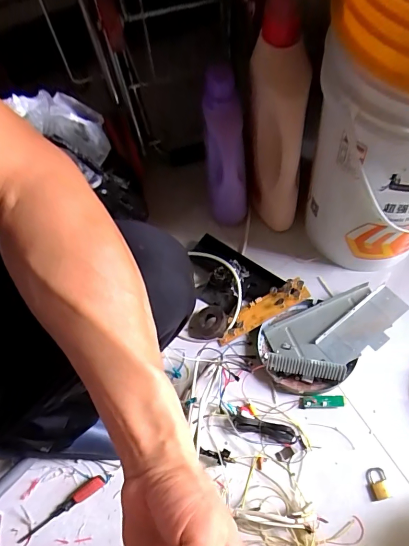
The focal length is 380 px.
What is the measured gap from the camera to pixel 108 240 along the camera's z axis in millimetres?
303

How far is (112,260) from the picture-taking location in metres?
0.30

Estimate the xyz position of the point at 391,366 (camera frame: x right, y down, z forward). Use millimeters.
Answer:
(369, 182, 688)

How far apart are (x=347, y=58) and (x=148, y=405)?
54.6 cm

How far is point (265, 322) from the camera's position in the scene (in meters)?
0.78

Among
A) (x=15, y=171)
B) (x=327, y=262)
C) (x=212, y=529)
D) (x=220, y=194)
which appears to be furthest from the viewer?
(x=220, y=194)

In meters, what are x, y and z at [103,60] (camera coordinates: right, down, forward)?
(-0.167, -0.348, 0.901)

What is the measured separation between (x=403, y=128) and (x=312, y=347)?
0.38 meters

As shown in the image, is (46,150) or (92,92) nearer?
(46,150)

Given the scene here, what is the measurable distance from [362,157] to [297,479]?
54.6cm

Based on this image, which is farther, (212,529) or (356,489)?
(356,489)

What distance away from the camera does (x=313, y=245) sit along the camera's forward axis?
2.918ft

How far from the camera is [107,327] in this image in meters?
0.28

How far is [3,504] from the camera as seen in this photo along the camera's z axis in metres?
0.63

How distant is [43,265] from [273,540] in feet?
1.88

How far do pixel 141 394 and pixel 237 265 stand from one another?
602 millimetres

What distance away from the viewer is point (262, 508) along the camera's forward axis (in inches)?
22.31

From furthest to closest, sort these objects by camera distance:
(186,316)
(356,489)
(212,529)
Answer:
(356,489), (186,316), (212,529)

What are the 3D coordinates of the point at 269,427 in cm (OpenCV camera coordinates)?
(12.4, 29.5, 66.9)

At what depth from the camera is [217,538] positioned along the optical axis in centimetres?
19.0

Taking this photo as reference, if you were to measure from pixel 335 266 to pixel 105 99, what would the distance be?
0.58 m

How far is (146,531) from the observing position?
231 millimetres

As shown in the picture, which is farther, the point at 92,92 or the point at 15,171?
the point at 92,92
